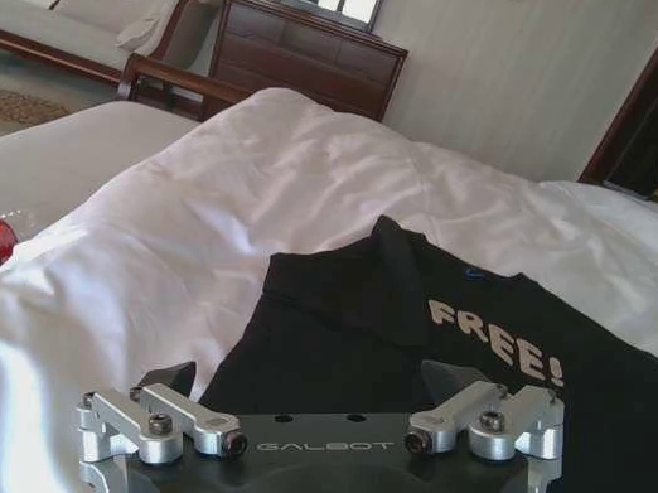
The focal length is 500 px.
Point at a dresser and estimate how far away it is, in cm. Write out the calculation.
Pixel: (271, 43)
Opposite edges: (218, 33), (393, 85)
Apparent size = √((393 - 218)² + (85 - 33)²) = 183 px
Actual size ≈ 113.5 cm
Depth = focal length · actual size / apparent size = 500 · 113.5 / 183 = 310.1 cm
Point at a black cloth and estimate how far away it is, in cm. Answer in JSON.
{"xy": [344, 327], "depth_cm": 48.9}
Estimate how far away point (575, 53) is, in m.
3.335
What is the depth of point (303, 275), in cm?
53.2
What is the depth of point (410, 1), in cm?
332.3
